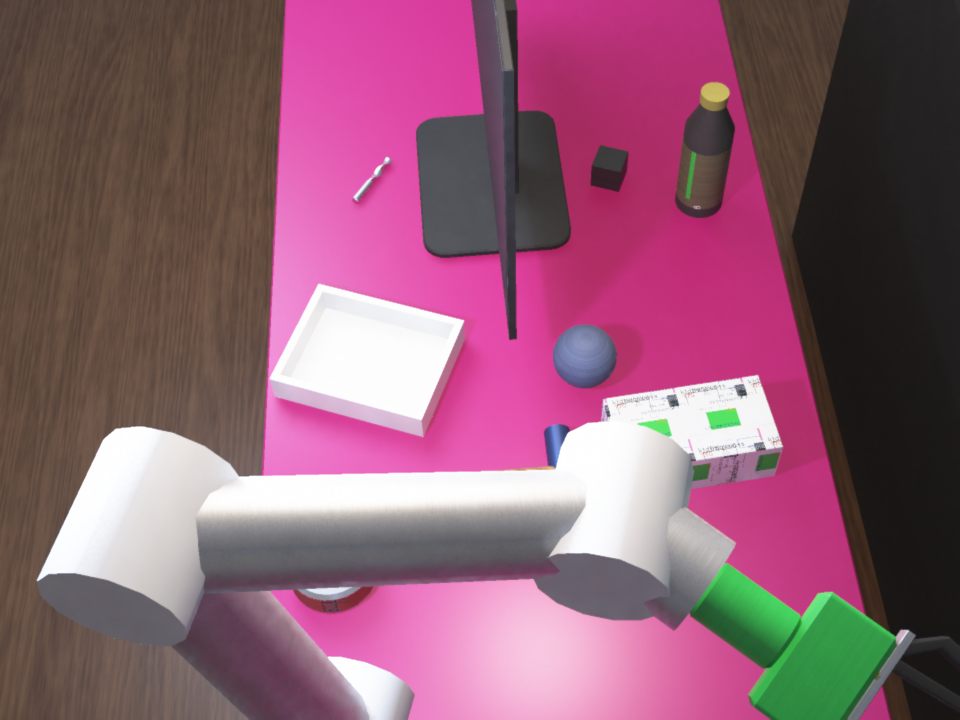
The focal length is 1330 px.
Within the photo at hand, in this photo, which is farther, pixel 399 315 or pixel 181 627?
pixel 399 315

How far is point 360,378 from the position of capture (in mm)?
1415

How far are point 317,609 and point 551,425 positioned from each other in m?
0.297

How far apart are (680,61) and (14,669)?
1292 millimetres

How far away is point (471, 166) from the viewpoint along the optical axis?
5.184ft

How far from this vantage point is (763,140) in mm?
2550

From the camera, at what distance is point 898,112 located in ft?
5.858

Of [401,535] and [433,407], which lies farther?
[433,407]

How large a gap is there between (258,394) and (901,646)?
1.564 meters

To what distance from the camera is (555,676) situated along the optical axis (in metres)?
1.219

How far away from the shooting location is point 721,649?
4.033ft

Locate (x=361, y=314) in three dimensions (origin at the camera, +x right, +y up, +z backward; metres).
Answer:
(-0.130, 0.050, -1.459)

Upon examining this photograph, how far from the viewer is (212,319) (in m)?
2.337

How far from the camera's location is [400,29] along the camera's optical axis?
1.740 metres

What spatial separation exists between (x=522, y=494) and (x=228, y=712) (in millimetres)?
1248

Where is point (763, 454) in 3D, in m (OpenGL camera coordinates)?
(0.276, -0.092, -1.295)

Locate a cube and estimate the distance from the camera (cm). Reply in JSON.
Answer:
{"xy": [609, 168], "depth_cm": 153.8}

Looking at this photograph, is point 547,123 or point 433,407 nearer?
point 433,407
